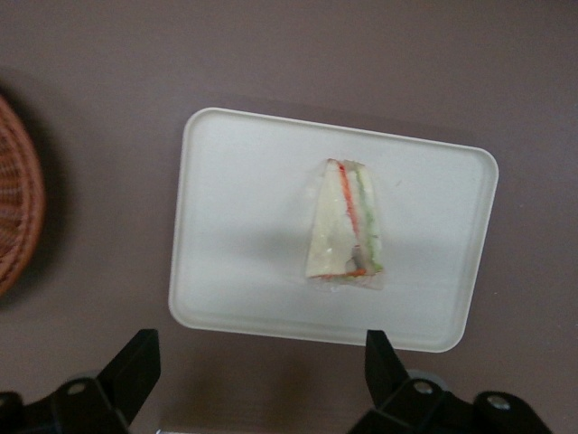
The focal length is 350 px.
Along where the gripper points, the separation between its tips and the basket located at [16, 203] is 0.240 m.
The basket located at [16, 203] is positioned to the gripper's left.
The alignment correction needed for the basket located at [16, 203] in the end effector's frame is 0.297 m left and 0.034 m up.
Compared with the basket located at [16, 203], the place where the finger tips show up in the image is lower.
